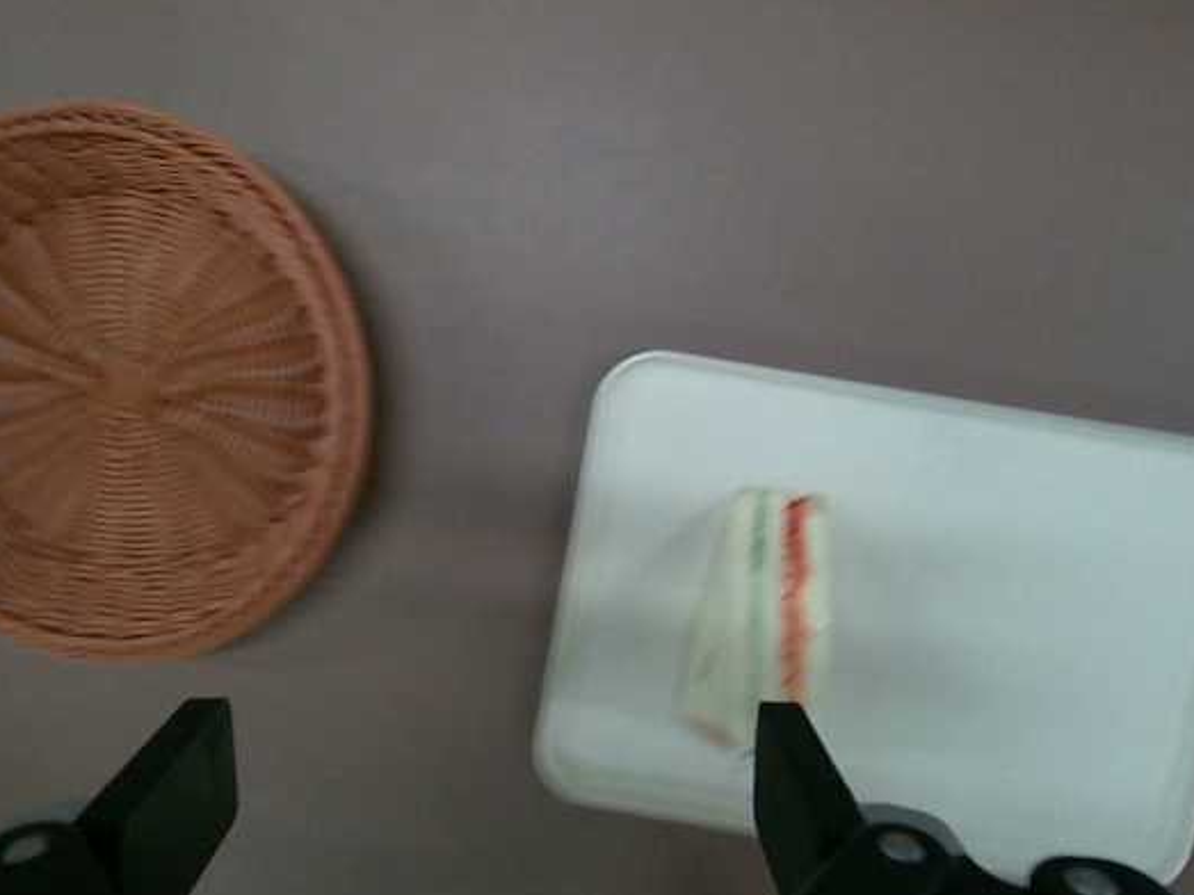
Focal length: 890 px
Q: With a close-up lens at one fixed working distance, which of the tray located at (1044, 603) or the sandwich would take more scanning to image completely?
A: The tray
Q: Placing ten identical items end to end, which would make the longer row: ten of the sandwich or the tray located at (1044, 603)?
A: The tray
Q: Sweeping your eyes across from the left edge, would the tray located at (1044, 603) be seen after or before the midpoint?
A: After
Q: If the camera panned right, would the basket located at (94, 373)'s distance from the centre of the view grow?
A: Yes
